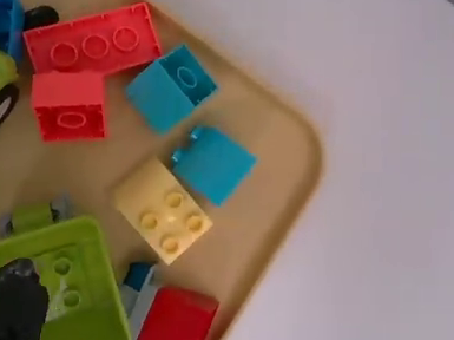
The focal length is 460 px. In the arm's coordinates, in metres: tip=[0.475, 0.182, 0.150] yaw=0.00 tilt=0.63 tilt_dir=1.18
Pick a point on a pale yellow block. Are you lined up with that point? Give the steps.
Pale yellow block: pixel (164, 209)
Spot straight below the gripper: (182, 220)
Gap right in the picture ~ -0.010 m
Gap up in the picture ~ 0.005 m
Picture right, in the arm's axes = (cos(yaw), sin(yaw)) = (cos(0.00), sin(0.00)) = (1.000, 0.000)
Picture up, in the arm's axes = (-sin(yaw), cos(yaw)) = (0.000, 1.000)
Move = gap right * picture right + gap up * picture up = -0.010 * (1.000, 0.000) + 0.005 * (0.000, 1.000) = (-0.010, 0.005) m
Target = tip + move = (0.475, 0.182) + (-0.010, 0.005) = (0.465, 0.187) m
Length of the move = sqrt((-0.010)**2 + 0.005**2) = 0.011 m
Lined up (within 0.02 m)? 0.011 < 0.02, so yes
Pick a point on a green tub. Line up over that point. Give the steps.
Green tub: pixel (90, 315)
Spot straight below the gripper: (182, 220)
Gap right in the picture ~ -0.044 m
Gap up in the picture ~ -0.042 m
Picture right, in the arm's axes = (cos(yaw), sin(yaw)) = (cos(0.00), sin(0.00)) = (1.000, 0.000)
Picture up, in the arm's axes = (-sin(yaw), cos(yaw)) = (0.000, 1.000)
Move = gap right * picture right + gap up * picture up = -0.044 * (1.000, 0.000) + (-0.042) * (0.000, 1.000) = (-0.044, -0.042) m
Target = tip + move = (0.475, 0.182) + (-0.044, -0.042) = (0.431, 0.140) m
Length of the move = sqrt((-0.044)**2 + (-0.042)**2) = 0.061 m
Lined up already (within 0.02 m)? 0.061 >= 0.02, so no
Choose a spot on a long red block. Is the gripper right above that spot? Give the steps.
Long red block: pixel (94, 43)
Spot straight below the gripper: (182, 220)
Gap right in the picture ~ -0.047 m
Gap up in the picture ~ 0.092 m
Picture right, in the arm's axes = (cos(yaw), sin(yaw)) = (cos(0.00), sin(0.00)) = (1.000, 0.000)
Picture up, in the arm's axes = (-sin(yaw), cos(yaw)) = (0.000, 1.000)
Move = gap right * picture right + gap up * picture up = -0.047 * (1.000, 0.000) + 0.092 * (0.000, 1.000) = (-0.047, 0.092) m
Target = tip + move = (0.475, 0.182) + (-0.047, 0.092) = (0.428, 0.274) m
Length of the move = sqrt((-0.047)**2 + 0.092**2) = 0.103 m
Lined up (within 0.02 m)? 0.103 >= 0.02, so no
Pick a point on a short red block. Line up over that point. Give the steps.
Short red block: pixel (67, 103)
Spot straight below the gripper: (182, 220)
Gap right in the picture ~ -0.056 m
Gap up in the picture ~ 0.056 m
Picture right, in the arm's axes = (cos(yaw), sin(yaw)) = (cos(0.00), sin(0.00)) = (1.000, 0.000)
Picture up, in the arm's axes = (-sin(yaw), cos(yaw)) = (0.000, 1.000)
Move = gap right * picture right + gap up * picture up = -0.056 * (1.000, 0.000) + 0.056 * (0.000, 1.000) = (-0.056, 0.056) m
Target = tip + move = (0.475, 0.182) + (-0.056, 0.056) = (0.419, 0.238) m
Length of the move = sqrt((-0.056)**2 + 0.056**2) = 0.079 m
Lined up already (within 0.02 m)? 0.079 >= 0.02, so no
